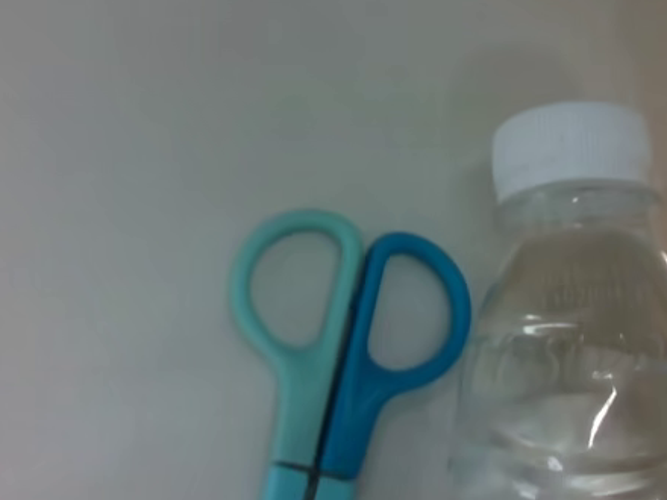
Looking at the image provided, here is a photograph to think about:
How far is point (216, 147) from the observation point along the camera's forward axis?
205 millimetres

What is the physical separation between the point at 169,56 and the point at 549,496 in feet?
0.405

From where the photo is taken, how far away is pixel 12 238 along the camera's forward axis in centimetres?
19.6

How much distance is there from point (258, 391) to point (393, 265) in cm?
4.0

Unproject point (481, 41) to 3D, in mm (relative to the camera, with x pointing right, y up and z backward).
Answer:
(36, 50, -219)

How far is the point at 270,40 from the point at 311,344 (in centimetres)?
7.1

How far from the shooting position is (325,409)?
0.193 meters

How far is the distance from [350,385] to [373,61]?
0.249 ft

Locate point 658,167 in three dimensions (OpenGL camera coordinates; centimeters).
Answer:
(7.9, 2.0, -21.9)

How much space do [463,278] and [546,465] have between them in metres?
0.048

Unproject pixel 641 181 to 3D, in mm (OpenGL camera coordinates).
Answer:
(62, 14, -183)

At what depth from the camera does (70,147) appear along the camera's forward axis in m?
0.201

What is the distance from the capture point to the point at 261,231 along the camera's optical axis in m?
0.201

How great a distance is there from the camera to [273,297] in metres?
0.200

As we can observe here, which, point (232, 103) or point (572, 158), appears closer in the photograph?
point (572, 158)

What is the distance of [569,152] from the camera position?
18.0 centimetres

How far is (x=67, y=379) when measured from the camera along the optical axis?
192 mm

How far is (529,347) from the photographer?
0.184 m

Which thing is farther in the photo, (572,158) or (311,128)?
(311,128)
